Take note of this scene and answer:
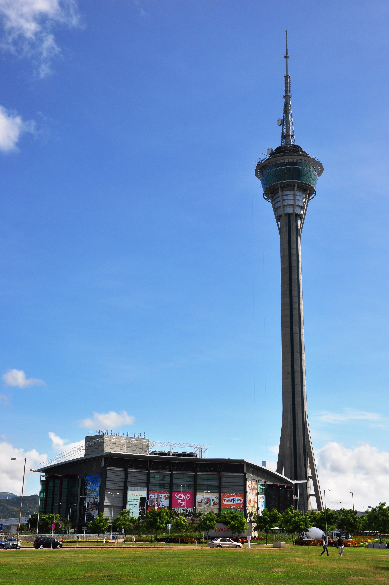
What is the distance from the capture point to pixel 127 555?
50.3 meters

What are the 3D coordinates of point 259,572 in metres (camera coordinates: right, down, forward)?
(3.78, 16.36, 31.19)

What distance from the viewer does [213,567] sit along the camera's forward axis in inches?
1387

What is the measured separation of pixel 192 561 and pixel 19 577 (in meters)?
16.5

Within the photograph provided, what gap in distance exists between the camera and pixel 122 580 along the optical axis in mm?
26328

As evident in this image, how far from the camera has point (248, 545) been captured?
67.4 meters

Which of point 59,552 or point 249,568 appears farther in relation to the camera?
point 59,552

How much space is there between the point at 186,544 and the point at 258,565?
4460cm

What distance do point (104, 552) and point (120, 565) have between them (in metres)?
21.5

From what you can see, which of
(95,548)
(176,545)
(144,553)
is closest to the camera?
(144,553)

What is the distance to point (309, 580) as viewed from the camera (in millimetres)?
26953

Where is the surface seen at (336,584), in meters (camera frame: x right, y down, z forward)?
(6.79, 13.95, 25.55)

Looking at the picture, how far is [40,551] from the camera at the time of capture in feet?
189

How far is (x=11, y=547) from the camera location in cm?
6669

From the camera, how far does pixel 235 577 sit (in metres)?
28.6

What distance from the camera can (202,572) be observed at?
1211 inches

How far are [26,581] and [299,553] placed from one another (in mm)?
36086

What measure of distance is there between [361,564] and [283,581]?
16566 mm

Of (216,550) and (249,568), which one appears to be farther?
(216,550)

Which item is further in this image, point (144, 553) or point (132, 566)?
point (144, 553)

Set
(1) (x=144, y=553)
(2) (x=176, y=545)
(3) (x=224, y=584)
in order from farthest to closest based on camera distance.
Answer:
(2) (x=176, y=545) → (1) (x=144, y=553) → (3) (x=224, y=584)

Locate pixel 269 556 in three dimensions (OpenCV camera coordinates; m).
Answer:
(6.60, 23.28, 47.00)

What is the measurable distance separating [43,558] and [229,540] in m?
33.9
